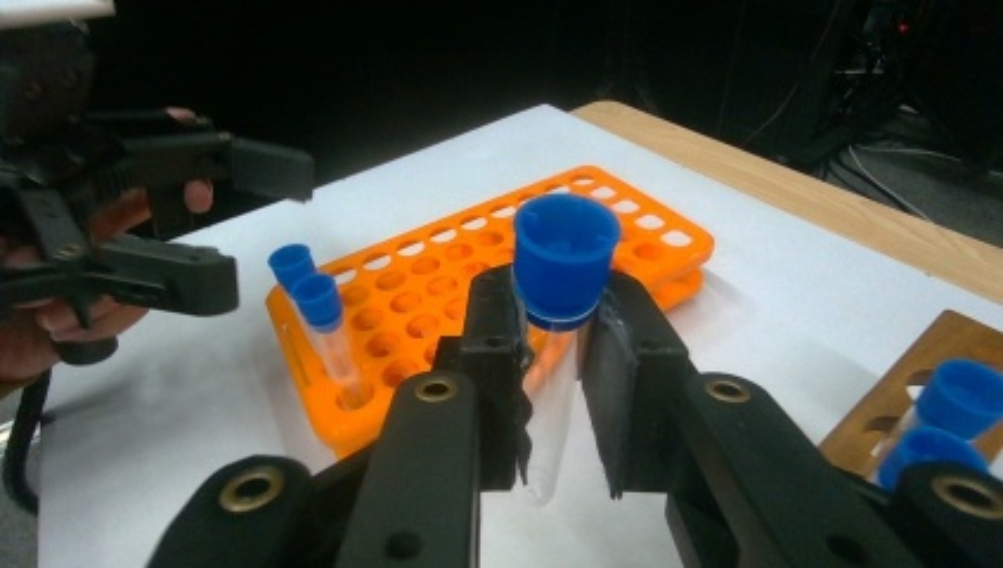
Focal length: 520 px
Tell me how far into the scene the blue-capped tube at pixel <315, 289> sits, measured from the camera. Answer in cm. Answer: ~19.2cm
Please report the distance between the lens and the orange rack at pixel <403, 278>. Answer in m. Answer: ~0.301m
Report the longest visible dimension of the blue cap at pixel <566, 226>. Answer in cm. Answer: ~2.1cm
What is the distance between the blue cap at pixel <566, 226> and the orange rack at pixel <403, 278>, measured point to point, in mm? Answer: ~234mm
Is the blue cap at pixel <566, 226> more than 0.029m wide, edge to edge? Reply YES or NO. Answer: NO
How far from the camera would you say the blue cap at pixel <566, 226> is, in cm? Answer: ~7.6cm
